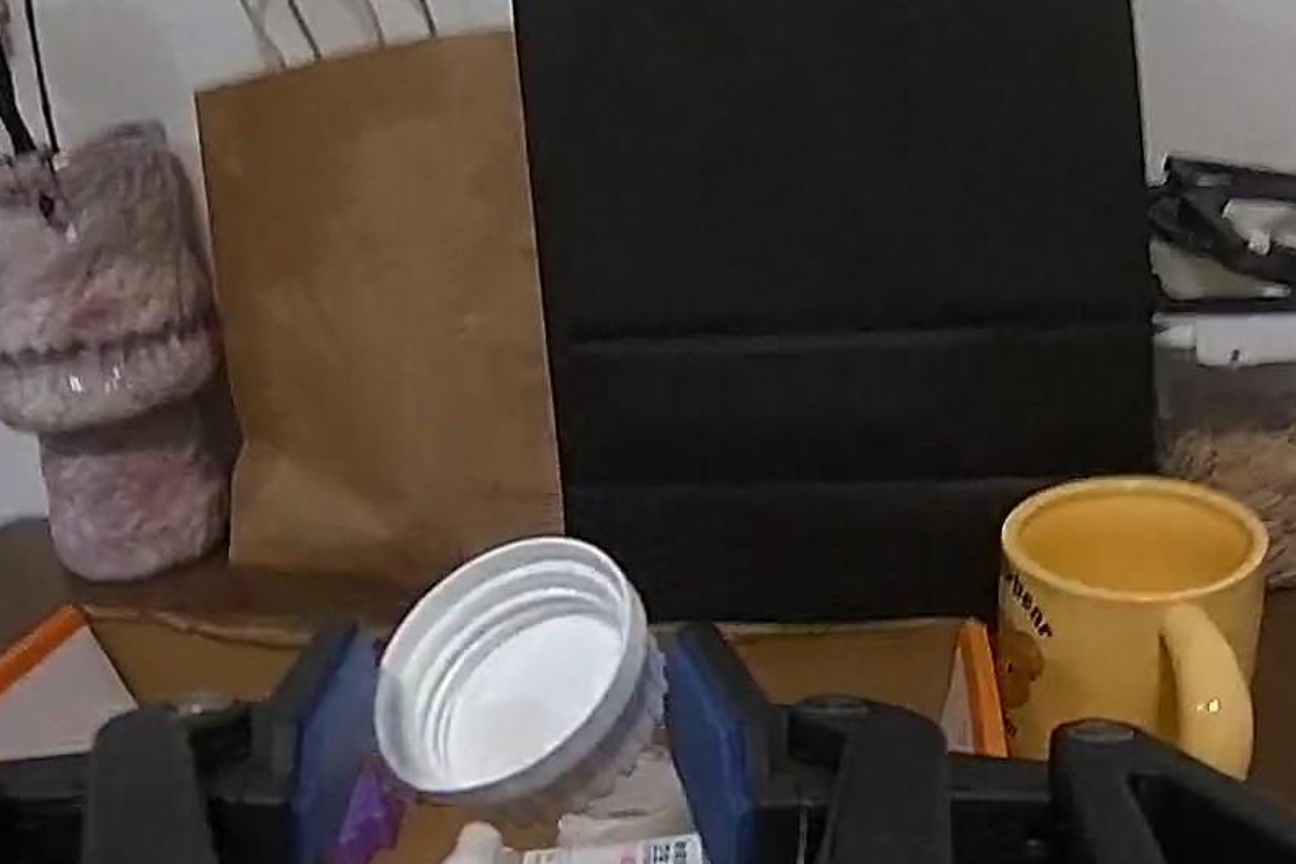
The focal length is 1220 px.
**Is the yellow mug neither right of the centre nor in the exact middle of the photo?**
No.

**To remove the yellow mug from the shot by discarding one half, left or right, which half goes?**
Right.

